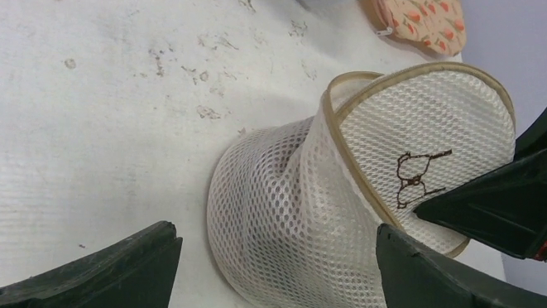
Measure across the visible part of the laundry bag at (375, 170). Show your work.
True span ~ 21.8 cm
Edge pixels: (242, 296), (481, 71)
Span in the image = sqrt((481 - 242)**2 + (296 - 71)**2) = 328 px
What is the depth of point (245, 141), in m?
0.280
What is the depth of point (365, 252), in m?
0.202
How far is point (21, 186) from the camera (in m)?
0.198
